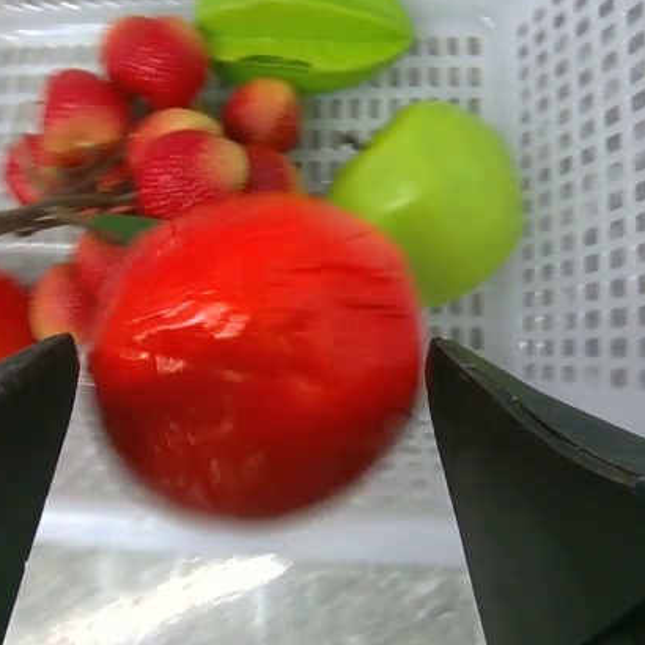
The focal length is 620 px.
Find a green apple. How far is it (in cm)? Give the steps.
Location: (441, 197)
Edges: (381, 130), (501, 264)
Size in pixels = √((501 − 381)² + (264 − 130)²) = 180 px
Actual size ≈ 6.9 cm
Depth = focal length × actual size / size in pixels = 620 × 6.9 / 180 = 23.8 cm
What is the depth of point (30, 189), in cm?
26.6
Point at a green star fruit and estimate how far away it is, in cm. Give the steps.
Location: (304, 13)
Edges: (194, 20), (409, 20)
Size in pixels = 409 − 194 = 215 px
Actual size ≈ 9.4 cm
Depth = focal length × actual size / size in pixels = 620 × 9.4 / 215 = 27.1 cm
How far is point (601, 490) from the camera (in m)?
0.071
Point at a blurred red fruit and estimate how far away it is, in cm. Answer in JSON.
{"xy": [258, 353], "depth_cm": 12.5}
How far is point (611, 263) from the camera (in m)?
0.219
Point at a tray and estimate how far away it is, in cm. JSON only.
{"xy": [634, 140], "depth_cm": 20.8}
